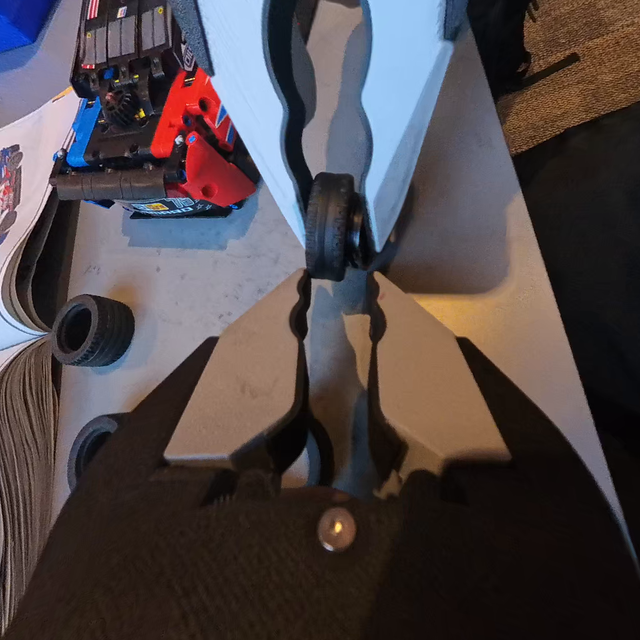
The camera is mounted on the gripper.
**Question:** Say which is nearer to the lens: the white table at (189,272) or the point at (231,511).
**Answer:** point at (231,511)

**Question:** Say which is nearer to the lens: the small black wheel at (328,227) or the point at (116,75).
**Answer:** small black wheel at (328,227)

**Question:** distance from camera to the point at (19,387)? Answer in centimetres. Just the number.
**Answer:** 21.3

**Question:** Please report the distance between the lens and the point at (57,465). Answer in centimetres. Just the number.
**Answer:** 21.7

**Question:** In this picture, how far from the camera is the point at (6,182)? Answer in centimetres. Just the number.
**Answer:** 32.0

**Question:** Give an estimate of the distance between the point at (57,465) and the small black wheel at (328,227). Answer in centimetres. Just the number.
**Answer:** 23.1

